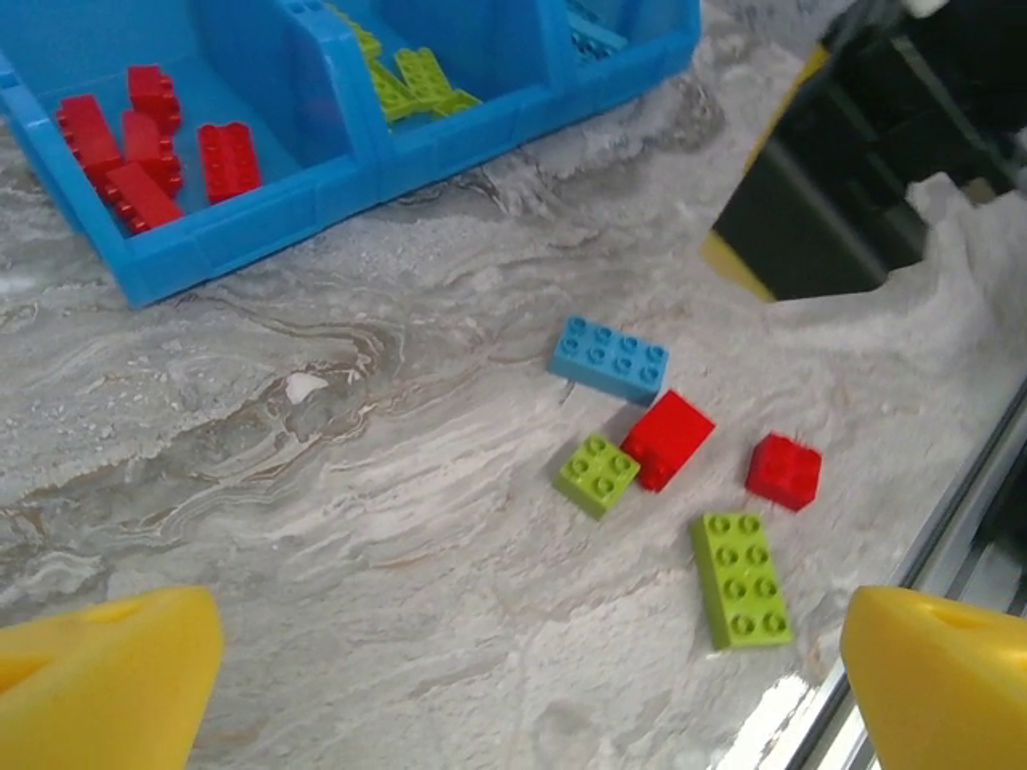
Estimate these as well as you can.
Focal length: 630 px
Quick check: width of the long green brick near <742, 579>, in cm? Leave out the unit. 3.7
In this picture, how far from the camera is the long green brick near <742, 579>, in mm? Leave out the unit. 303
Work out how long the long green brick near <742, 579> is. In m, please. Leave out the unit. 0.062
